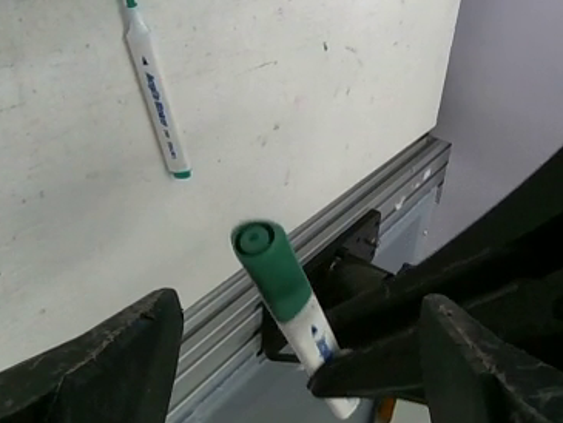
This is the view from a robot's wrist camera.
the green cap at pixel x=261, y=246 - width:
0.4in
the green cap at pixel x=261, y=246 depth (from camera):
5.2in
